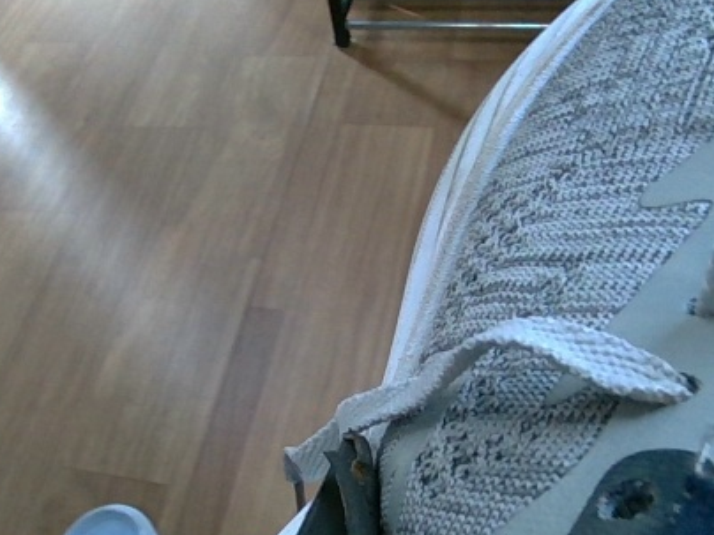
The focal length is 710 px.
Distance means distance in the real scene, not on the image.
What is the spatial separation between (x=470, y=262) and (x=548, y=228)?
0.014m

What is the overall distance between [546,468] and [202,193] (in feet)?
2.390

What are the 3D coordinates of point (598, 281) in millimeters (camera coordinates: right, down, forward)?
(29, 2, 87)

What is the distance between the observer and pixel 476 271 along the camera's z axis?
0.345 feet

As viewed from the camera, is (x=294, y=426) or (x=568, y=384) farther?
(x=294, y=426)

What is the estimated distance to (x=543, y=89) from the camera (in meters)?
0.130

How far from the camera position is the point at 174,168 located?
2.620ft

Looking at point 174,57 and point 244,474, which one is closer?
point 244,474

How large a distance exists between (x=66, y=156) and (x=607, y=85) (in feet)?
2.701

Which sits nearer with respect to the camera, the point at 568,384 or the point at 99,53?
the point at 568,384

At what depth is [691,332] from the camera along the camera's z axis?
2.94 inches

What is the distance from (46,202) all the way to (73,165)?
5.8 cm

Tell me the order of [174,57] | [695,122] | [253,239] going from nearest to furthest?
[695,122]
[253,239]
[174,57]

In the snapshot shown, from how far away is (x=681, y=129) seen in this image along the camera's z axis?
10.0 centimetres

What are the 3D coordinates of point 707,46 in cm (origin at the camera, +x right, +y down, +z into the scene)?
(5.2, -3.2, 10.8)

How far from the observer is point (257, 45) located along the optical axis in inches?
36.11

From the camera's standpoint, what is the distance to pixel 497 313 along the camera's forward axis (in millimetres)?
94

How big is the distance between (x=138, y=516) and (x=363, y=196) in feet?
1.243

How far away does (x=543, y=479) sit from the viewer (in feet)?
0.236

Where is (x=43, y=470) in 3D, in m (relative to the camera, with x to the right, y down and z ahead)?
(-0.281, 0.182, 0.605)

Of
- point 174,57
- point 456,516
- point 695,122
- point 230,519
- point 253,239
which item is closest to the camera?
point 456,516

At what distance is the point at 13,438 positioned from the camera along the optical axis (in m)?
0.628

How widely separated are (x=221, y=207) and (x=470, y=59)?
1.131 ft
